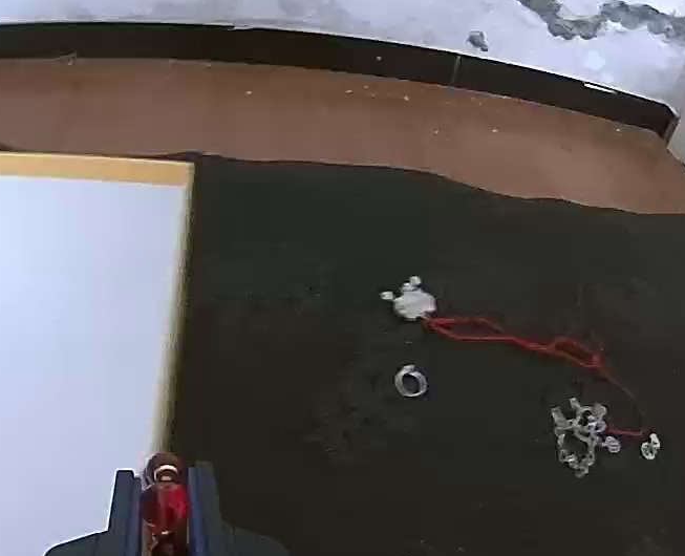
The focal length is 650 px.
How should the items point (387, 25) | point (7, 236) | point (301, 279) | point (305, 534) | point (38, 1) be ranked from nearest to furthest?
point (305, 534) → point (7, 236) → point (301, 279) → point (38, 1) → point (387, 25)

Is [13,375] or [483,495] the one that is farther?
[483,495]

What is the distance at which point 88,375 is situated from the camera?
0.36 meters

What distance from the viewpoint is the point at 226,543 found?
0.299 feet

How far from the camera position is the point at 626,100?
1893 mm

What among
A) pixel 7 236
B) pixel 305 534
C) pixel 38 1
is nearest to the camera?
pixel 305 534

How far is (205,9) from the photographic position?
153.4cm

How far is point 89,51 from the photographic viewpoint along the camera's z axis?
153.9 centimetres

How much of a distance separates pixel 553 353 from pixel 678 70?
6.015 feet

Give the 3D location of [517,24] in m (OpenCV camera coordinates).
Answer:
(0.533, -0.704, 1.693)

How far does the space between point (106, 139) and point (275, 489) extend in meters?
1.15

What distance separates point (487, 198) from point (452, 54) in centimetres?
127.3

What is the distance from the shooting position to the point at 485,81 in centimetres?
179.7

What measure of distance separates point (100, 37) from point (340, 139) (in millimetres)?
682

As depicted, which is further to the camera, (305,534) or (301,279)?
(301,279)

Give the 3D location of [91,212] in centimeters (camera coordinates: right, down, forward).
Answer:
(-14.9, -4.1, 36.5)

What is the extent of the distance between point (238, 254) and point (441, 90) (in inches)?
56.78

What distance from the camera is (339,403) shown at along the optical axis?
396 mm

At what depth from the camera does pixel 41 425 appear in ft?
1.07

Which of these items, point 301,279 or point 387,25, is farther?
point 387,25

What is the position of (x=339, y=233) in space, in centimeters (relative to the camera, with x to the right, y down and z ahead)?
(-0.2, -3.5, 51.2)

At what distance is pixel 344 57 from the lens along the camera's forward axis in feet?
5.54

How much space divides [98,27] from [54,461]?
147.7 centimetres
